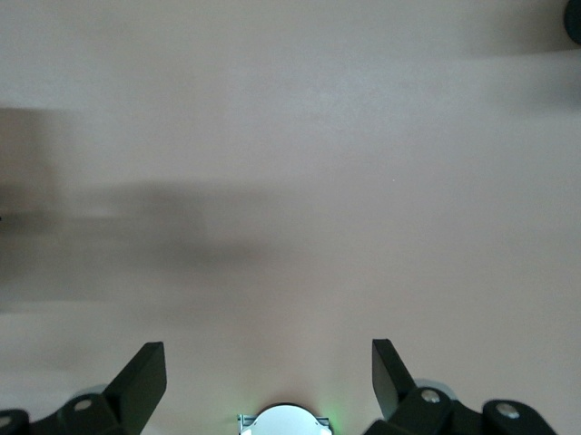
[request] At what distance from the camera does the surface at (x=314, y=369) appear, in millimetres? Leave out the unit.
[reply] 699
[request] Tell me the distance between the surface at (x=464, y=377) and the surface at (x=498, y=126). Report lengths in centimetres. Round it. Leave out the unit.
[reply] 49
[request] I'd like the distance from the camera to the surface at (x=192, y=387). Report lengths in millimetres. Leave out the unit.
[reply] 713
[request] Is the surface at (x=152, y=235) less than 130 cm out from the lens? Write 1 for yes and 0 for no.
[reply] 1
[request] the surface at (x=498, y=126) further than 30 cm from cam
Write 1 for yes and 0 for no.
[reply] 1
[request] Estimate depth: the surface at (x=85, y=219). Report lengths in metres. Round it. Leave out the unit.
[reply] 0.63
